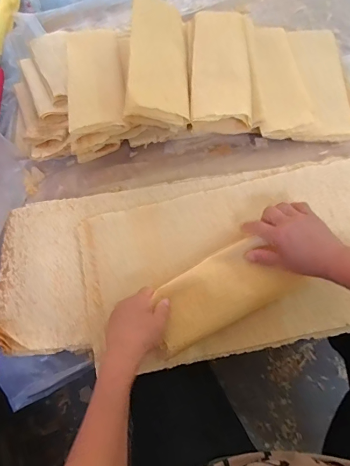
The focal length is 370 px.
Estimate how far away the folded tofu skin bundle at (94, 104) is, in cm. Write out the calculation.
Edges: (89, 30), (100, 156)
Actual size ≈ 25.3 cm
Size in pixels = √((100 − 89)² + (156 − 30)²) = 126 px
Depth = focal length × actual size / size in pixels = 370 × 25.3 / 126 = 74.3 cm
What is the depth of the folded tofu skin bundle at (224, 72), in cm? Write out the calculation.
Edges: (223, 12), (223, 133)
Actual size ≈ 23.2 cm
Size in pixels = 133 − 12 = 121 px
Depth = focal length × actual size / size in pixels = 370 × 23.2 / 121 = 70.9 cm
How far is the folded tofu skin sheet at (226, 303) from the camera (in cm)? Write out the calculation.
Edges: (164, 353), (303, 277)
Actual size ≈ 23.6 cm
Size in pixels = √((303 − 164)² + (353 − 277)²) = 158 px
Depth = focal length × actual size / size in pixels = 370 × 23.6 / 158 = 55.3 cm
